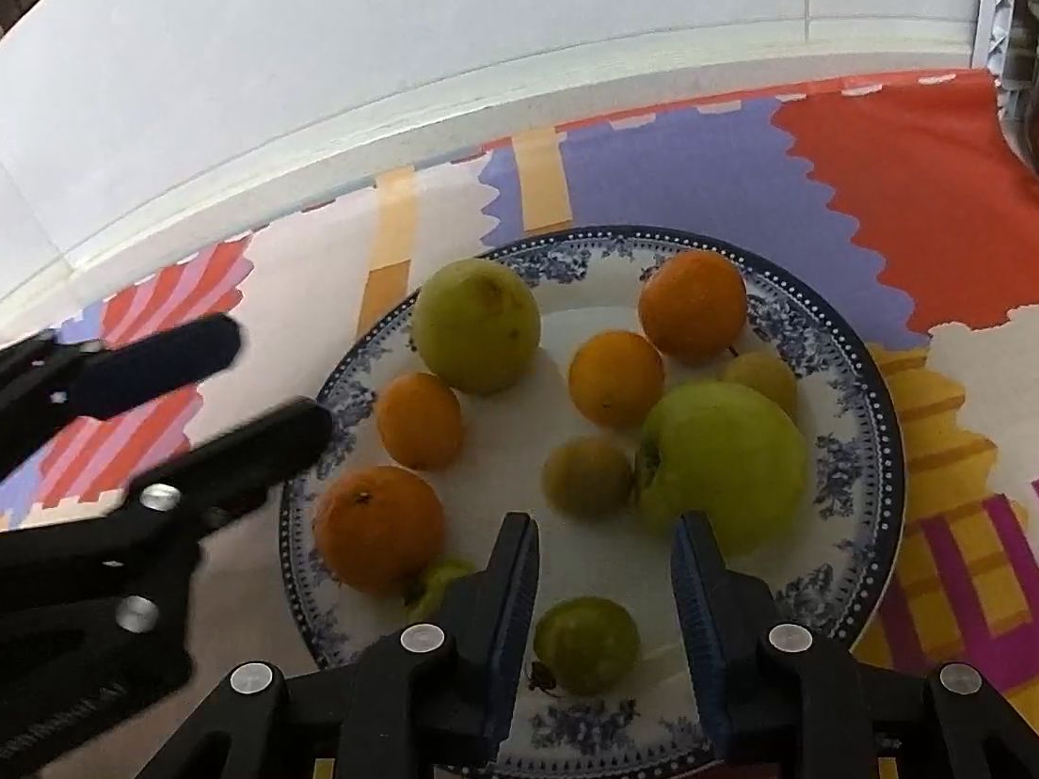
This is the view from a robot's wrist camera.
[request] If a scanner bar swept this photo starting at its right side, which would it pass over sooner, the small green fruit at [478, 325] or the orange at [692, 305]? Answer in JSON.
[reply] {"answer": "the orange"}
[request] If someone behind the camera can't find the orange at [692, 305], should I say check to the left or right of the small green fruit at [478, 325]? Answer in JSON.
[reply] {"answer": "right"}
